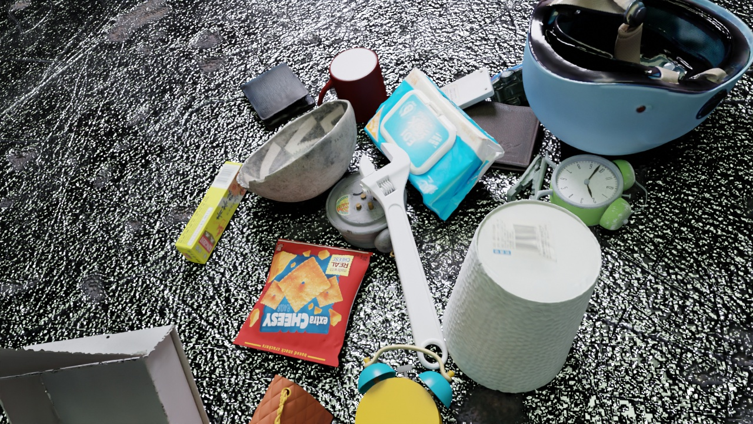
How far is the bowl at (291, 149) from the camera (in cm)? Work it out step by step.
Endpoints: (248, 190), (350, 102)
Actual span ≈ 18.1 cm
Span in the image = √((350 - 248)² + (190 - 102)²) = 135 px
Focal length ≈ 540 px
Distance = focal length · actual span / span in the image = 540 · 18.1 / 135 = 72.4 cm
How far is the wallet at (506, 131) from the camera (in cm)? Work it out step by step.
Endpoints: (465, 112), (533, 112)
Actual span ≈ 9.2 cm
Span in the image = 533 - 465 = 68 px
Distance = focal length · actual span / span in the image = 540 · 9.2 / 68 = 73.1 cm
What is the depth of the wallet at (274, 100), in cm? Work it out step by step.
Endpoints: (255, 111), (301, 82)
Actual span ≈ 8.9 cm
Span in the image = √((301 - 255)² + (111 - 82)²) = 54 px
Distance = focal length · actual span / span in the image = 540 · 8.9 / 54 = 89.0 cm
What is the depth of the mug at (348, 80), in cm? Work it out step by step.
Endpoints: (318, 105), (376, 54)
Actual span ≈ 11.5 cm
Span in the image = √((376 - 318)² + (105 - 54)²) = 77 px
Distance = focal length · actual span / span in the image = 540 · 11.5 / 77 = 80.6 cm
